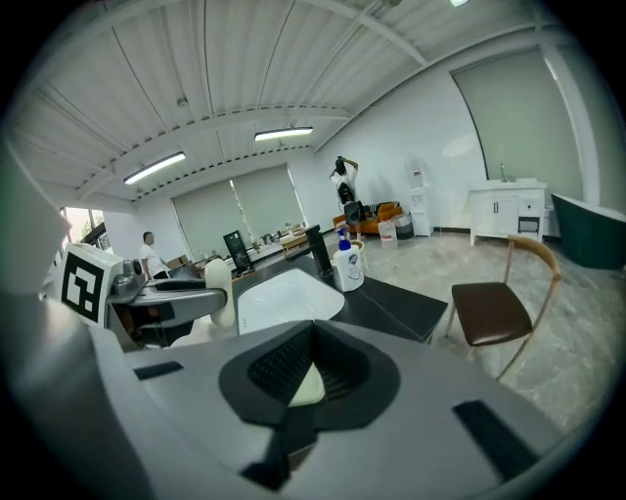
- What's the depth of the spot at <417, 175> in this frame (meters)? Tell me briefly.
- The depth is 1.97m.
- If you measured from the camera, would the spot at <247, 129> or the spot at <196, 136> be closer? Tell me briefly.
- The spot at <196, 136> is closest.
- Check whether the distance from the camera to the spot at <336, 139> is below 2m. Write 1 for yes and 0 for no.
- 0
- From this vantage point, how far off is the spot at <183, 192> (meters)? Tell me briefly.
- Its depth is about 2.95m.
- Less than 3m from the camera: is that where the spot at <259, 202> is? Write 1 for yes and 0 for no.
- 0
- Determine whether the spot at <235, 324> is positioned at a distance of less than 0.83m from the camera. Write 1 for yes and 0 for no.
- 1
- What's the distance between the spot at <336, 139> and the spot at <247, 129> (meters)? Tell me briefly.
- Close to 2.19m.
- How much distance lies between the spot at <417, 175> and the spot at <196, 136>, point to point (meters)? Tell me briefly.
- Approximately 3.50m.
